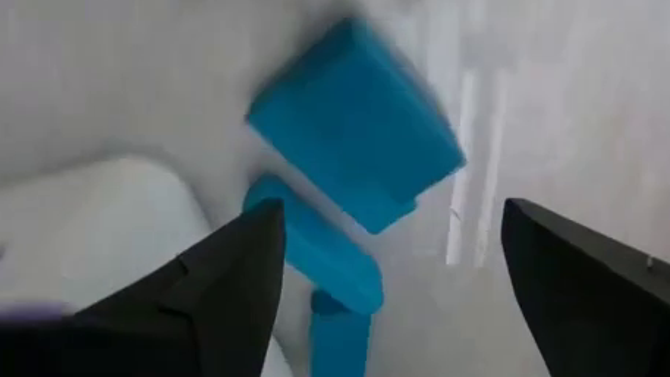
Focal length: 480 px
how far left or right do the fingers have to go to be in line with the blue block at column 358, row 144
Left: 6 mm.

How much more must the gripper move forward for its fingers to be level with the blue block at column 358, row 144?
Approx. 62 mm.

